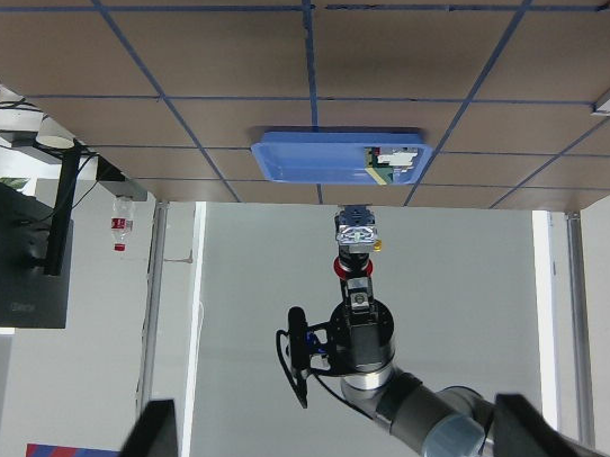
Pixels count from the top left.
How much distance separates the camera from the surface at (43, 418) in m? Number only. 2.55
Which is nearer to the camera, would you say: the surface at (350, 385) or the surface at (496, 323)? surface at (350, 385)
Tell me if the surface at (498, 179) is beyond 0.9 m from the camera. Return a boolean. true
Tell me which of the surface at (353, 326) and the surface at (362, 169) is more distant from the lens. surface at (362, 169)
